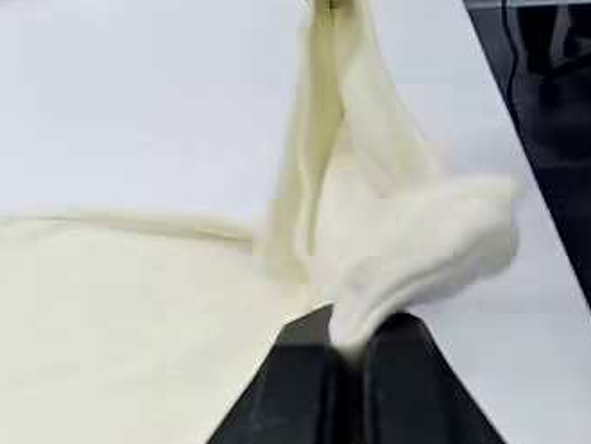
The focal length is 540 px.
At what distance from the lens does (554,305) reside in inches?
12.25

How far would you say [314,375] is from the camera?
0.068 meters

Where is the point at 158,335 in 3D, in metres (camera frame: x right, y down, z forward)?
(-0.082, 0.070, 0.342)

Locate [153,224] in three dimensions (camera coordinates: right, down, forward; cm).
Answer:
(-10.0, 0.4, 42.1)

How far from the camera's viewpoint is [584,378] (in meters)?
0.268

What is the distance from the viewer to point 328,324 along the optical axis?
0.253ft

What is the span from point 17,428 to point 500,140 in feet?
1.316

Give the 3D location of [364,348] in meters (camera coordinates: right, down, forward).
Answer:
(0.009, 0.017, 0.073)

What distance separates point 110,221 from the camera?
0.434 meters

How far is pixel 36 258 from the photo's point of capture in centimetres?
41.4

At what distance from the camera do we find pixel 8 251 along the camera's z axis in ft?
1.390

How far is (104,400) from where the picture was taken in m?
0.310

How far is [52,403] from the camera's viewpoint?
31.3cm
